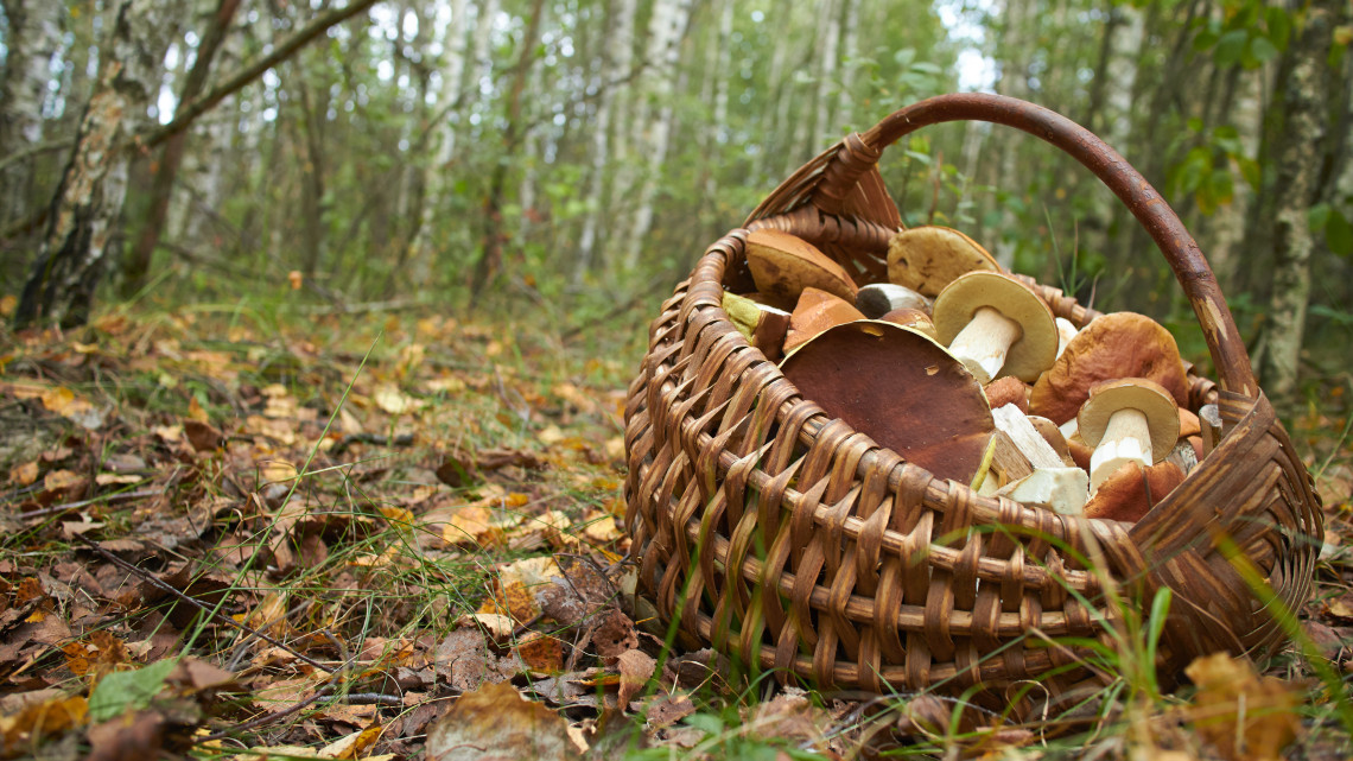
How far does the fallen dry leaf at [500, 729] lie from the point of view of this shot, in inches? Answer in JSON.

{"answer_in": 16.4}

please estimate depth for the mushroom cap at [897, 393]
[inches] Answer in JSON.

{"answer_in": 20.4}

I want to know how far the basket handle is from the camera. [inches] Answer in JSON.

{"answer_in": 22.0}

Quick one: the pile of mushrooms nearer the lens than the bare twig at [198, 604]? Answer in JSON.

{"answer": false}

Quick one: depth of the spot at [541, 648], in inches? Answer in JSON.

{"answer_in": 20.7}

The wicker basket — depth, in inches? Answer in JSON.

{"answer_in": 16.5}

